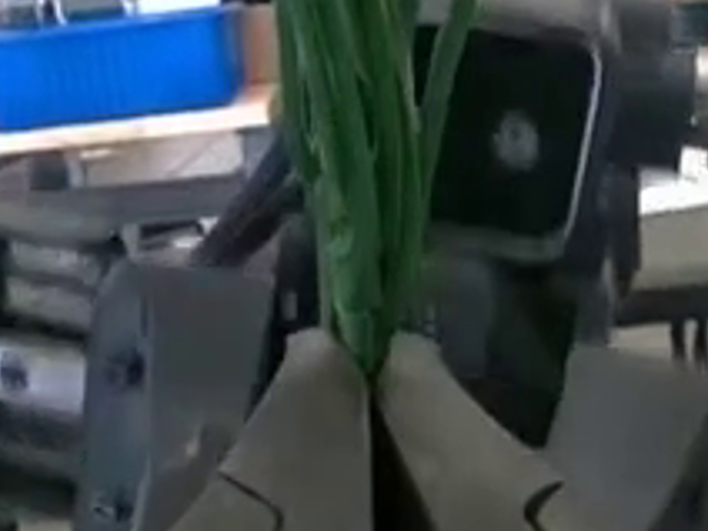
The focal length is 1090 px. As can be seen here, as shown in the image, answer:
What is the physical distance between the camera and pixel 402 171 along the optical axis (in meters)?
0.110

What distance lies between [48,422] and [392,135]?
0.113 metres

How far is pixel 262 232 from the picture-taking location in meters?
0.174

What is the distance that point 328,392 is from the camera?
0.298 feet

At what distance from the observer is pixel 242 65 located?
2516 mm

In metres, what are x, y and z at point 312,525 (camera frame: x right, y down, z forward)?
(-0.003, 0.016, 0.068)

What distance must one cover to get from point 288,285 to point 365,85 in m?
0.067

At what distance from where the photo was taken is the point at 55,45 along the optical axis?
2.299 m

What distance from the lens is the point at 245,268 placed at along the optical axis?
6.78 inches

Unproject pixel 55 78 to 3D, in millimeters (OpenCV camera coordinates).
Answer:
(-663, -414, 2318)

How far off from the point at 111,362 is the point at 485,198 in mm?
70

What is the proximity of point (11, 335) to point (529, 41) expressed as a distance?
104 millimetres

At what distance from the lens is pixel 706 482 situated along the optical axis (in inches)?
6.29

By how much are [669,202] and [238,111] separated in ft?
4.356

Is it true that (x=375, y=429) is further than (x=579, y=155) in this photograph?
No

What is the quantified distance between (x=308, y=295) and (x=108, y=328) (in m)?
0.039

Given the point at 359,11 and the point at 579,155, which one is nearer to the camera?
the point at 359,11

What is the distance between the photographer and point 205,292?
6.77 inches

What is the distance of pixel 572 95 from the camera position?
0.179 m

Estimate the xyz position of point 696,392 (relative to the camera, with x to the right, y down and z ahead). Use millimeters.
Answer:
(51, 19, 168)
